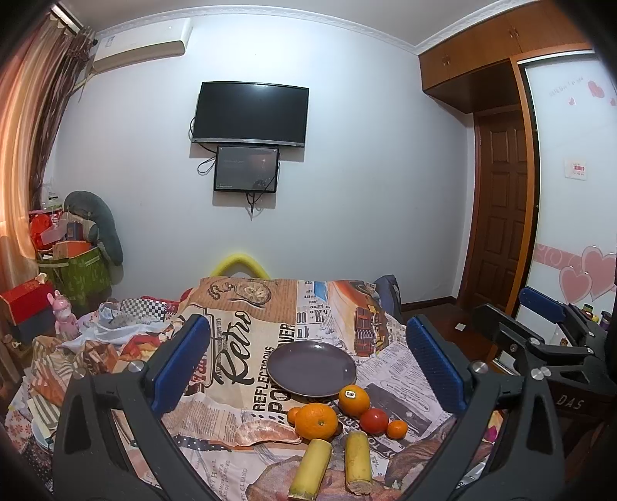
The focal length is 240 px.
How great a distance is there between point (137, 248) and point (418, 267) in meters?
2.265

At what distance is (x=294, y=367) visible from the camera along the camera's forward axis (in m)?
0.478

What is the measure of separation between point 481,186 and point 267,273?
210.3cm

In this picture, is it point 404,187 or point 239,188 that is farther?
point 404,187

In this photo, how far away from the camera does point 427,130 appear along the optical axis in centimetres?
171.2

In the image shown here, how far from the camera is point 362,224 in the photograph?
5.669ft

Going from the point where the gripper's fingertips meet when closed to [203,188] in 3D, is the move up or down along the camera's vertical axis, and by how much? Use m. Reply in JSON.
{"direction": "up", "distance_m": 0.418}

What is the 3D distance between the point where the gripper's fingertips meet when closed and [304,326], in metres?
0.573

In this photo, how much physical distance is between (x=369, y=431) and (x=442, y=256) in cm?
211.9

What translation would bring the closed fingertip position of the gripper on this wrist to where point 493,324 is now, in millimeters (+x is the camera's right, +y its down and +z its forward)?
(109, 10, -27)

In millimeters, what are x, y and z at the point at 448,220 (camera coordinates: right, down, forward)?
(1318, -266, 1966)

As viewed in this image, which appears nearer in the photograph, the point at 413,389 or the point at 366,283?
the point at 413,389

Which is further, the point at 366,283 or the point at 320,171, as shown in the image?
the point at 320,171

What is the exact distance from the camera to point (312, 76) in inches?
54.77

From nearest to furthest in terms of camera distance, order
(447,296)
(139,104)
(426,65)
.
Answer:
1. (139,104)
2. (426,65)
3. (447,296)

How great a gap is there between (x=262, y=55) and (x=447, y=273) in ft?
8.322

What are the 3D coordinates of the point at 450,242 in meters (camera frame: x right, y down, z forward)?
(1.378, -0.056, 2.031)

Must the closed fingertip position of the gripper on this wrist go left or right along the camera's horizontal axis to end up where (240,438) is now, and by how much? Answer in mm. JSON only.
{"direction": "left", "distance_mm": 105}

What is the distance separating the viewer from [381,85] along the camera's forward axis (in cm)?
152.4

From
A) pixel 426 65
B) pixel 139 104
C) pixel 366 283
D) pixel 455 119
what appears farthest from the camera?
pixel 455 119

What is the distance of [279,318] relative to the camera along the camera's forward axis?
27.49 inches

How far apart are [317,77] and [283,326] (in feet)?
5.406

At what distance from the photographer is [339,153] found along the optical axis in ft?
5.151

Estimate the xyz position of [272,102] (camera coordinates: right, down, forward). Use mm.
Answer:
(-239, -941, 1311)

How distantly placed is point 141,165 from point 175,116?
397mm

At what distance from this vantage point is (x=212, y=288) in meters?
0.745

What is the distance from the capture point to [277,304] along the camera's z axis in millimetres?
763
